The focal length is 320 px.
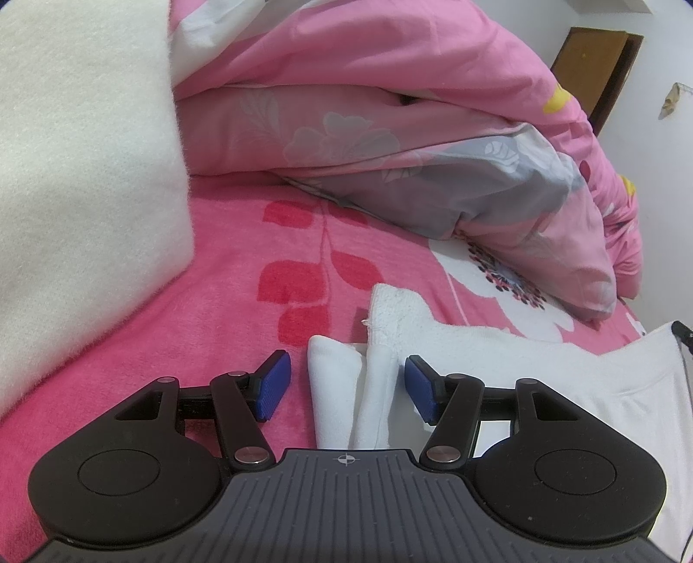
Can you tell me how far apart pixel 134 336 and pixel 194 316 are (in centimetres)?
3.4

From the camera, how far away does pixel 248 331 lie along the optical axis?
6.23 inches

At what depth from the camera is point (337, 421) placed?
12.3cm

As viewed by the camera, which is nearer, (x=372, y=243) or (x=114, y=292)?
(x=114, y=292)

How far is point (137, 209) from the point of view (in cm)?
12.1

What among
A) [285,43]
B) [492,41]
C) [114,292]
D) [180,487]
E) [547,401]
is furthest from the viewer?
[492,41]

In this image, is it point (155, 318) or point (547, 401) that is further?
point (155, 318)

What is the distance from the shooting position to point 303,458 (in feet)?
0.199

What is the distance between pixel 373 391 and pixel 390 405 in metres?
0.011

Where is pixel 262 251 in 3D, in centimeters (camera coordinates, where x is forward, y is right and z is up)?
(21.4, -5.7, 2.3)

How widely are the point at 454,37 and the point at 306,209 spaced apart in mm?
208

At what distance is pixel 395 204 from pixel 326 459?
29.2 cm

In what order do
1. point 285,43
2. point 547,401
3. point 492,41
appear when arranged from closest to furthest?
point 547,401
point 285,43
point 492,41

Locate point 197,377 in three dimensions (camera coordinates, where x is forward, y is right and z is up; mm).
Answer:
(124, -64, -39)

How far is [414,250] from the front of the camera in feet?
1.058

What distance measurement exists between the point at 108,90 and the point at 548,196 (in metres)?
0.398

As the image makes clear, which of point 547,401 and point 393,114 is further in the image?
point 393,114

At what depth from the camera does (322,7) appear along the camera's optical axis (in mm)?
164

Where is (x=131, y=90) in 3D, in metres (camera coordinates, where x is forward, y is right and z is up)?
(0.109, -0.105, 0.094)

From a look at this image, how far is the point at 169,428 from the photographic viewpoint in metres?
0.064

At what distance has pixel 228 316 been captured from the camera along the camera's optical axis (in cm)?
15.9

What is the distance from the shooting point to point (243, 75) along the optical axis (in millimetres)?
191

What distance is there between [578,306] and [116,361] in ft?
1.653
